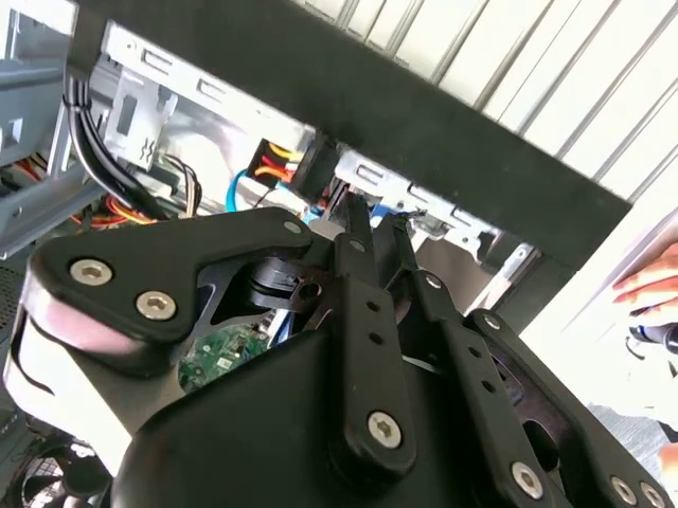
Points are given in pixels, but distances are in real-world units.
Measure the spot at column 73, row 278 to the spot at column 42, row 328, straight line. Roughly 10 millimeters.
What's the camera's distance to the spot at column 467, row 129? Roughly 159 millimeters.
From where the camera stands, is the spot at column 541, row 88 or the spot at column 55, row 325 closer? The spot at column 55, row 325.
In three-dimensional space, how far apart are the spot at column 643, row 228 and the spot at column 541, row 88? Roughly 161 millimeters.
Could you work out the distance between the spot at column 149, row 101 and the spot at column 55, row 325? Roughly 240 millimeters.
Would you say the spot at column 73, row 278 or the spot at column 149, row 101 is farther from the camera? The spot at column 149, row 101.
How big is the depth gap between the spot at column 643, row 228 and the spot at column 42, row 328? Roughly 296 millimeters.
